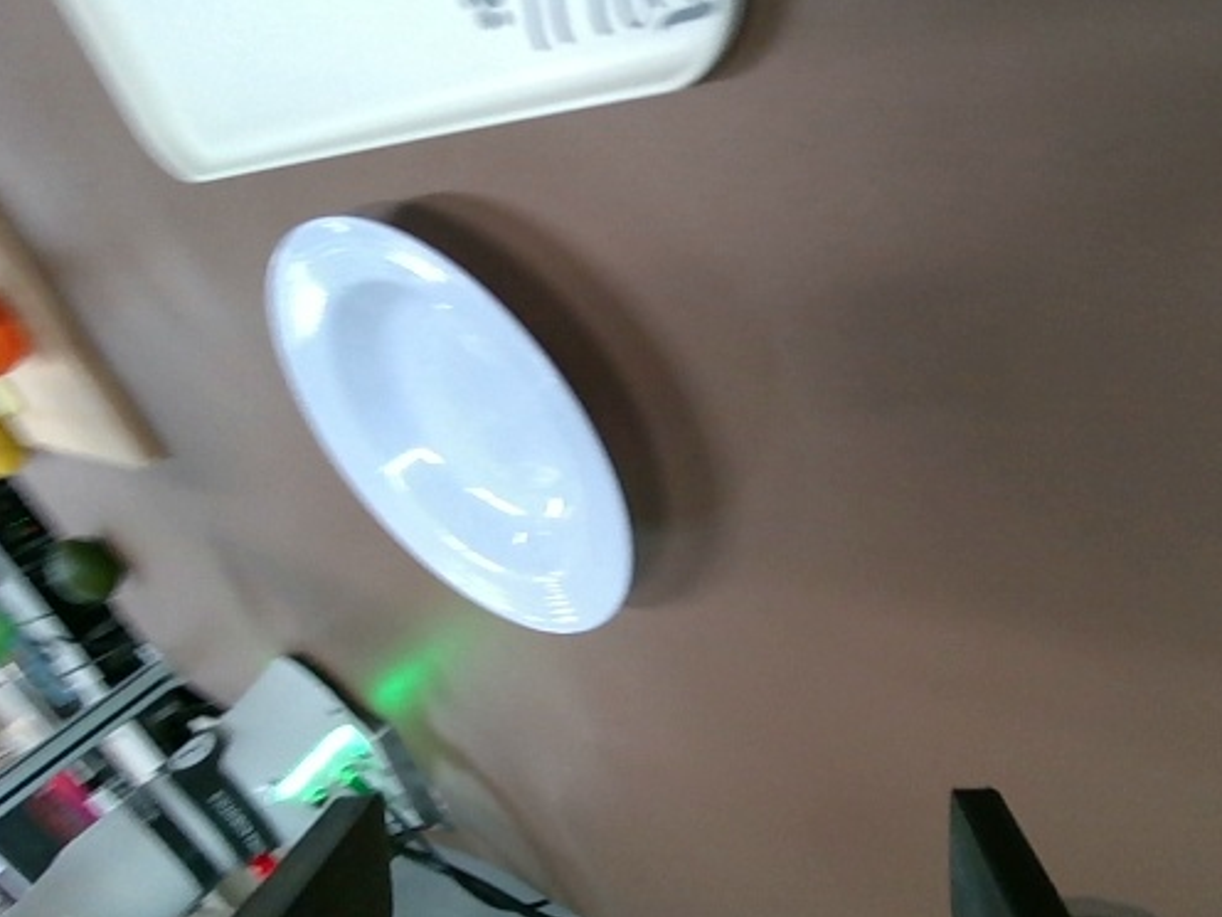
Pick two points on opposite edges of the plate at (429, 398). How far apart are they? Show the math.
True span ≈ 21.3 cm
Opposite edges: (301, 224), (600, 622)
Span in pixels = √((600 − 301)² + (622 − 224)²) = 498 px
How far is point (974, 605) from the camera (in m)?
0.341
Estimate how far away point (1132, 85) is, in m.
0.217
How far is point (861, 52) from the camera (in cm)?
25.1
